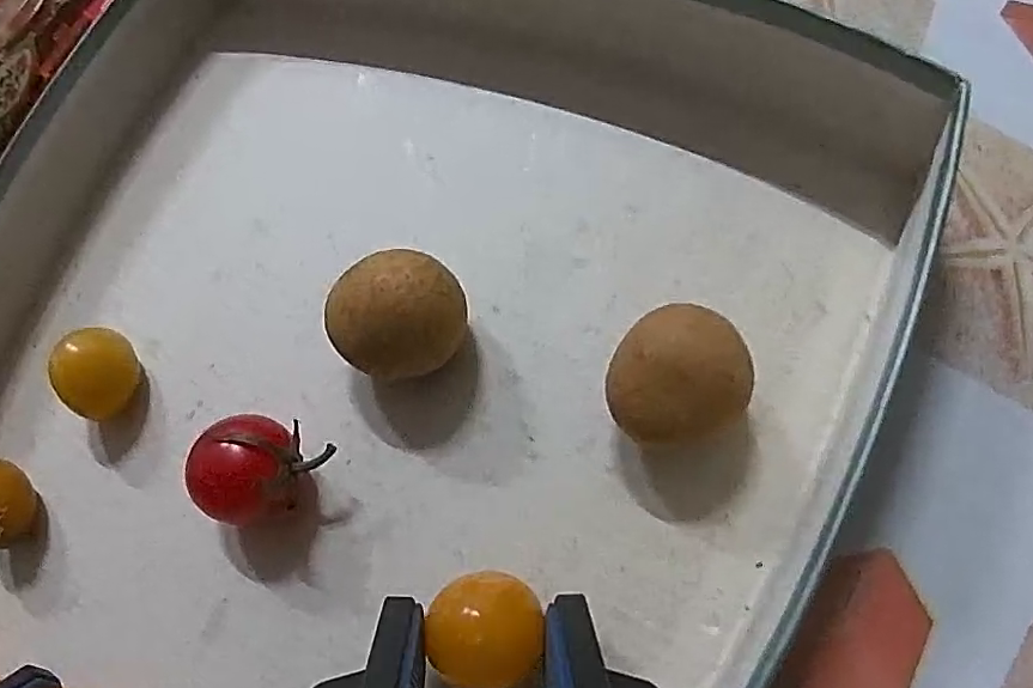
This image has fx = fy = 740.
Query: Using depth, how far is the kiwi at [679, 378] from the small red tomato at [247, 464]?
Result: 7.7 centimetres.
Query: Quick check: width of the kiwi at [679, 378]?
Result: 2.5 centimetres.
Query: Which is closer to the camera if you compare the kiwi at [679, 378] and the tray?
Result: The kiwi.
